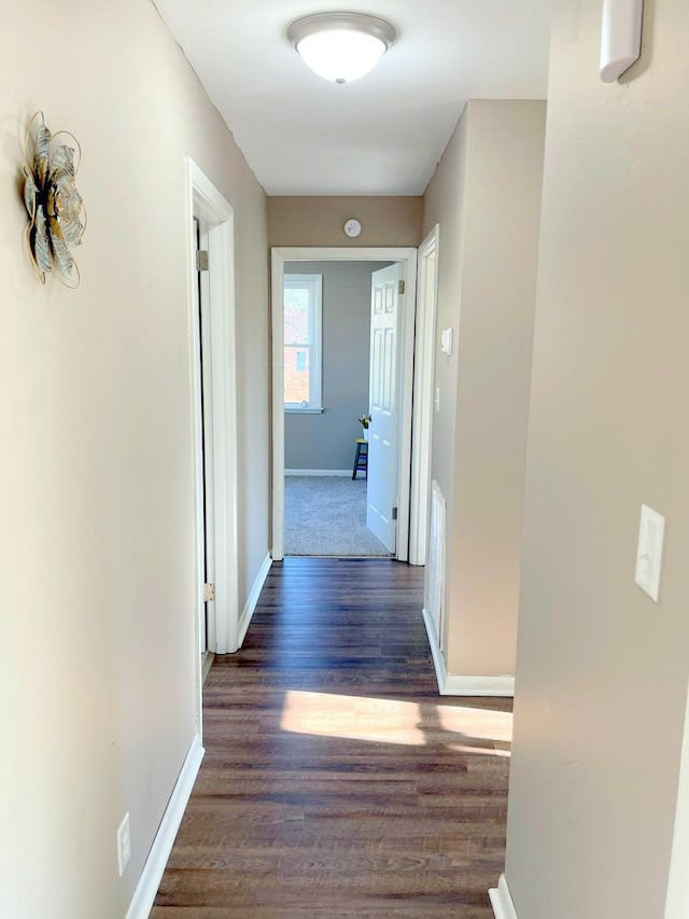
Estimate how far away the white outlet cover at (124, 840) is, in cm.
167.0
